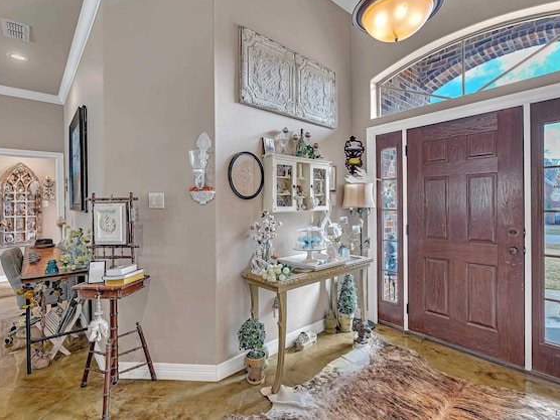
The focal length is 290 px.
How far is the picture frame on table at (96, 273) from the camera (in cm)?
196.0
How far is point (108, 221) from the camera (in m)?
2.053
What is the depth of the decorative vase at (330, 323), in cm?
307.0
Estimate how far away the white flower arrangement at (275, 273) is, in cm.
216.6
